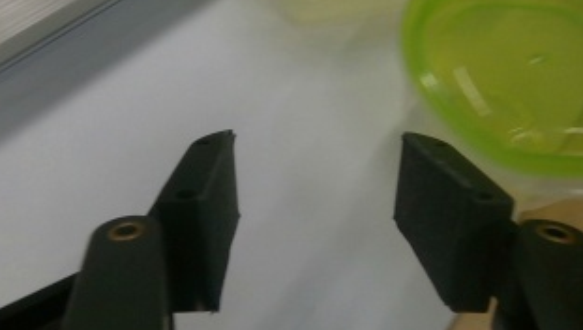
How far off is pixel (375, 199) from whoever took this picture?
Answer:
Approximately 182 millimeters
Of pixel (4, 30) and pixel (520, 162), which is a longer way from the camera?
Answer:
Pixel (4, 30)
Give the depth of pixel (330, 15) relative to the camera.
Answer:
Approximately 243 millimeters
Quick one: pixel (418, 233) nearer the lens than pixel (96, 89)? Write 1 for yes and 0 for no.
Answer:
1
I want to know how far pixel (246, 195) is from the camera.
Answer:
Approximately 182 millimeters
